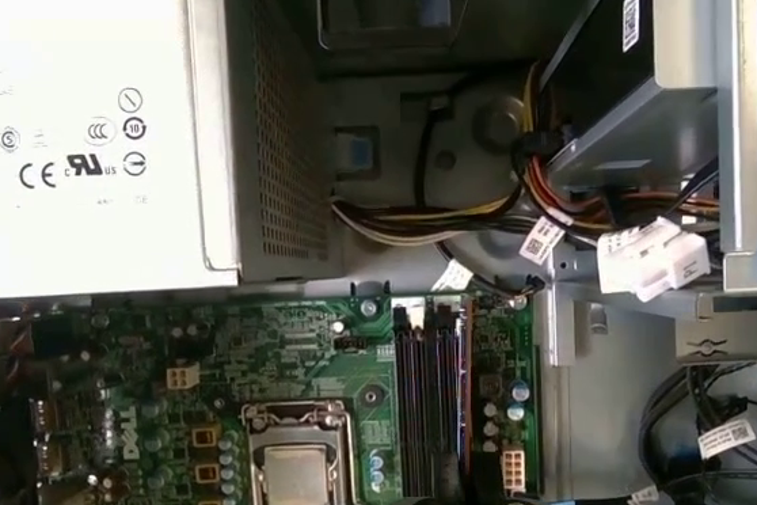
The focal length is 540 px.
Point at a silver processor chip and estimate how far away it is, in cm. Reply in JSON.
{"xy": [296, 467], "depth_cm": 26.1}
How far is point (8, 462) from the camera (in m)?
0.203
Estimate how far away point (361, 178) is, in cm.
26.5
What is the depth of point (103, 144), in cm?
11.5
